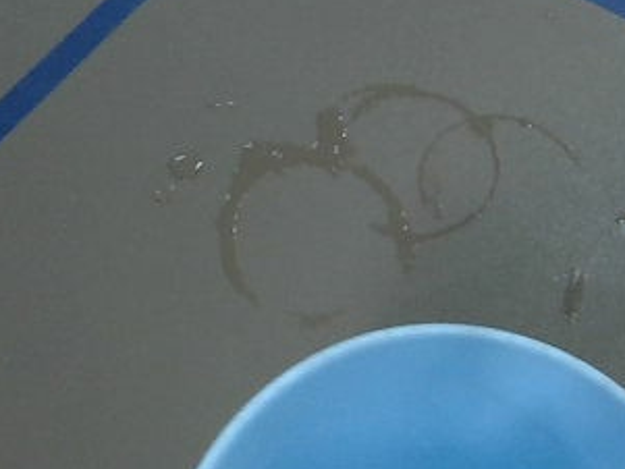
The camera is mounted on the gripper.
Measured from the camera, the spot at pixel (111,73) is 27 cm away.
Of the spot at pixel (133,214) and the spot at pixel (387,366), the one in front from the camera's view is the spot at pixel (387,366).
From where the picture was taken, the spot at pixel (42,189) is about 26 cm away.
Looking through the camera, the spot at pixel (617,40) is about 26 cm away.
